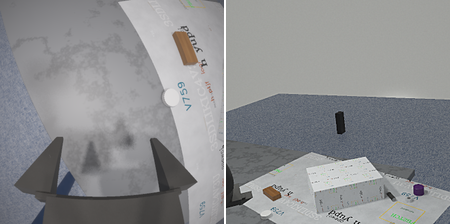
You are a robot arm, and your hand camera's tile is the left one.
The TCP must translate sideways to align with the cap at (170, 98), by 12.6 centimetres right.
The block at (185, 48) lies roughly 25.5 centimetres from the fingertips.
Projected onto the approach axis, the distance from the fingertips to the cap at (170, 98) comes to 10.5 centimetres.
